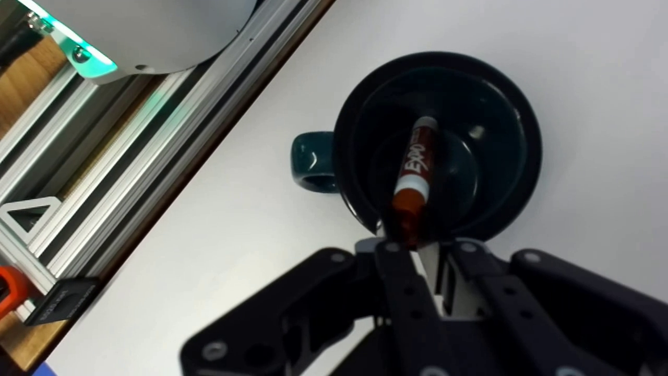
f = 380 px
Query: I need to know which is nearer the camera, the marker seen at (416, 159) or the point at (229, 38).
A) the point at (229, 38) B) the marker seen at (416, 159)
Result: B
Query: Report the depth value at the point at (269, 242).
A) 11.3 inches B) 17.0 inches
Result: A
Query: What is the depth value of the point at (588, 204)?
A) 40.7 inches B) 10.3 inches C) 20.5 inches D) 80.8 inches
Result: B
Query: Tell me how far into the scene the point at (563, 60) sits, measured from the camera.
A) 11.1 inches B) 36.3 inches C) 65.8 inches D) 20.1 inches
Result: A
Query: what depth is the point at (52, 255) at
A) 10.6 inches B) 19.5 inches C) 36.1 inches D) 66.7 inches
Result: A
